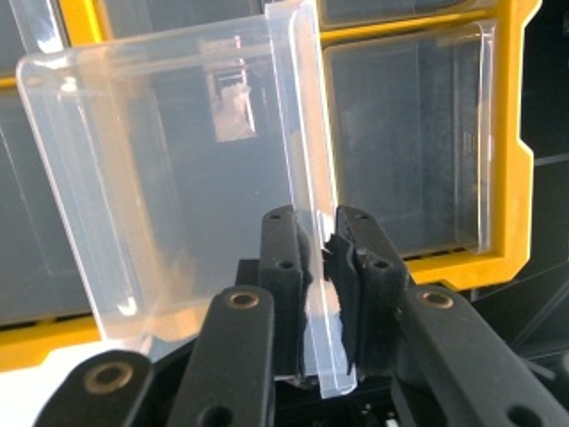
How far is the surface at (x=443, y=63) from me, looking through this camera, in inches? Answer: 7.2 in
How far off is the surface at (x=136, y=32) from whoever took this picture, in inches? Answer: 6.5 in
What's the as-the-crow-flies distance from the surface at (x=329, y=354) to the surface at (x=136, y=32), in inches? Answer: 6.0 in
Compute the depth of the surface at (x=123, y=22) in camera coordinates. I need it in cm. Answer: 16.4 cm
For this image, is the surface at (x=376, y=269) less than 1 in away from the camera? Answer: No
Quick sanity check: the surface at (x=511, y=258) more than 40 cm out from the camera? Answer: No
